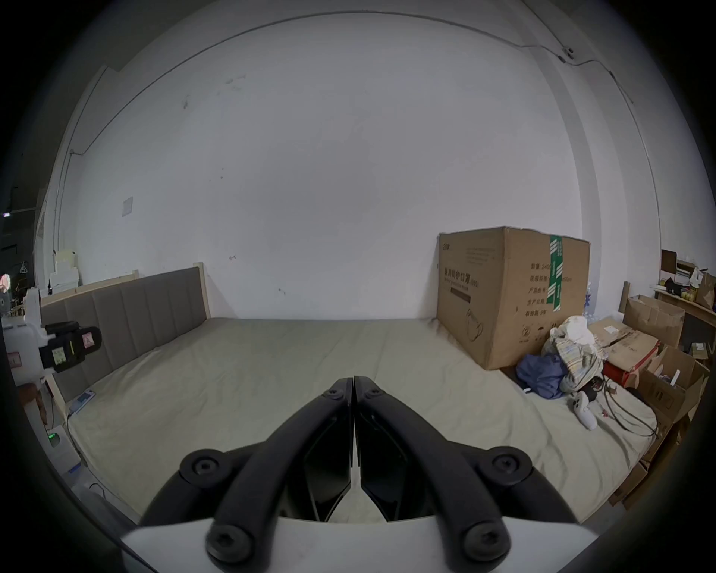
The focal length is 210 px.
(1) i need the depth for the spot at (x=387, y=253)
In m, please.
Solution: 1.179
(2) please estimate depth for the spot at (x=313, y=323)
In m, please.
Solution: 1.156
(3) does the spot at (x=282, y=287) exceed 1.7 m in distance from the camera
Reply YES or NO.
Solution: NO.
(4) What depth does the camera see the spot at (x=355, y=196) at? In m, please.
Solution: 1.120
